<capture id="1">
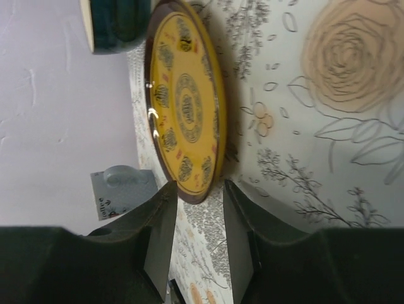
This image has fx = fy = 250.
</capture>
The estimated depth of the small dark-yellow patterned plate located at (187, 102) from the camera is 20 cm.
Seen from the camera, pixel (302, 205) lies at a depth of 11 cm.
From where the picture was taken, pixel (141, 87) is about 35 cm away.
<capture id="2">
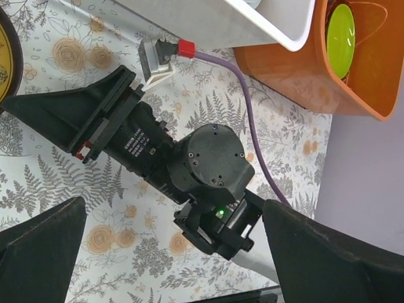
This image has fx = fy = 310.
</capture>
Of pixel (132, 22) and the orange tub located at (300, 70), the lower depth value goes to pixel (132, 22).
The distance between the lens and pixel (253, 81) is 62 cm.
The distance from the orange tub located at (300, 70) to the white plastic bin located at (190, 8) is 23 cm.
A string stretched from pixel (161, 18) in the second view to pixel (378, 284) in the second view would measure 39 cm.
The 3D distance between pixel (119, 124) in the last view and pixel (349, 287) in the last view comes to 25 cm.
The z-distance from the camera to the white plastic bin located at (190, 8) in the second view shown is 34 cm.
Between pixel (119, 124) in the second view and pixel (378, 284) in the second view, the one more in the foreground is pixel (378, 284) in the second view.
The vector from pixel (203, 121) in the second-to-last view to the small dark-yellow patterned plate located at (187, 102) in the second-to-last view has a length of 3 cm.
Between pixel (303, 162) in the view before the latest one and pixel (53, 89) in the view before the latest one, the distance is 42 cm.
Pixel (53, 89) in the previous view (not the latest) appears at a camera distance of 40 cm.
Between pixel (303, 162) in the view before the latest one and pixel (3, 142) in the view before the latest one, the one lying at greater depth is pixel (3, 142) in the view before the latest one.
